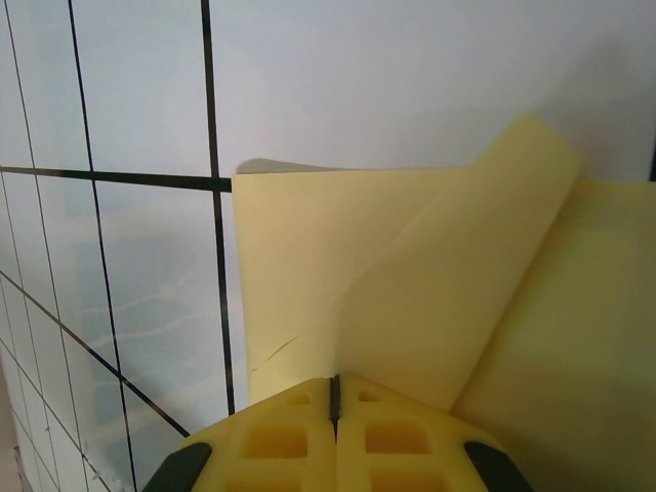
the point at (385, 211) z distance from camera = 3 in
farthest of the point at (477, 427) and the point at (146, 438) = The point at (146, 438)
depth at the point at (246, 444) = 3 in
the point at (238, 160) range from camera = 4 in
